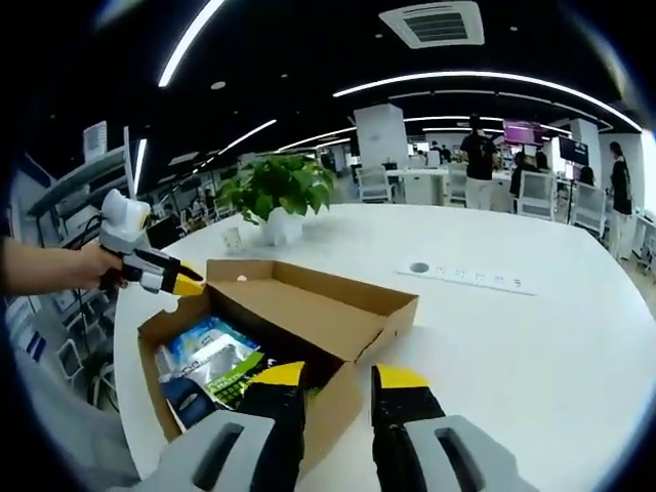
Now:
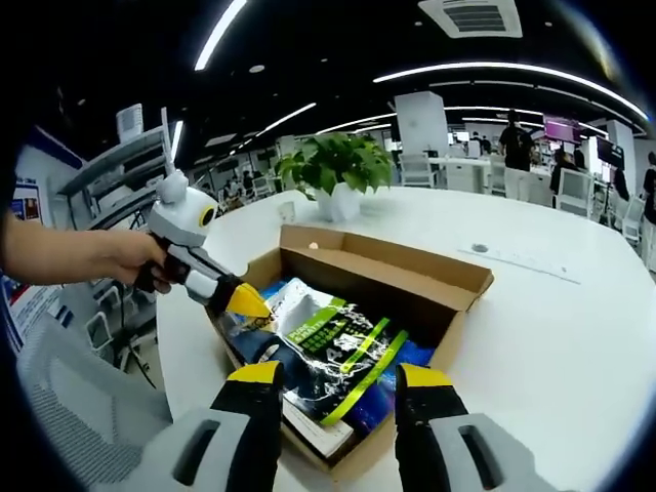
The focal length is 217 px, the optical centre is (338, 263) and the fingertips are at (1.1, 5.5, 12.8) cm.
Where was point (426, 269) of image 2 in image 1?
[351, 298]
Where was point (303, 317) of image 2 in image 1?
[223, 366]
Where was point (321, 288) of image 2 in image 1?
[243, 328]
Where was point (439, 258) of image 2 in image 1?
[362, 286]
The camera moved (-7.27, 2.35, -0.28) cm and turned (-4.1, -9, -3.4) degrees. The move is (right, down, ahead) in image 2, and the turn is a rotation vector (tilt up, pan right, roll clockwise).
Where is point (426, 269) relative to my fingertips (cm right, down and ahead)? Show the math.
In image 1: (351, 298)
Lens distortion: too large to triangulate
Estimated depth ≈ 32.6 cm
Right of the camera ≈ 14.1 cm
Down from the camera ≈ 0.9 cm
From the fingertips = (right, down, depth) − fingertips = (14.1, 0.9, 32.6) − (1.1, 5.5, 12.8) = (13.0, -4.6, 19.8) cm
Between the fingers? no
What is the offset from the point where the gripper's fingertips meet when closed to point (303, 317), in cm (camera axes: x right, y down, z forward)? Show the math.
In image 1: (223, 366)
Lens distortion: too large to triangulate
Estimated depth ≈ 21.6 cm
Right of the camera = (x − centre x) × depth ÷ focal length = (303 − 338) × 21.6 ÷ 217 = -3.5 cm
Down from the camera = (y − centre y) × depth ÷ focal length = (317 − 263) × 21.6 ÷ 217 = 5.4 cm
From the fingertips = (right, down, depth) − fingertips = (-3.5, 5.4, 21.6) − (1.1, 5.5, 12.8) = (-4.6, -0.1, 8.8) cm
Between the fingers? no
